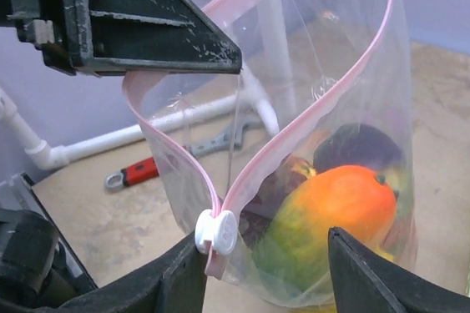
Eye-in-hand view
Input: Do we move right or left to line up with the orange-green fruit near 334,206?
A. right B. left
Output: A. right
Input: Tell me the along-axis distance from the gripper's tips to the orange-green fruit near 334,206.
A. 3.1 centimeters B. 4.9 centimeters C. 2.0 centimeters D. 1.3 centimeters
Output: B. 4.9 centimeters
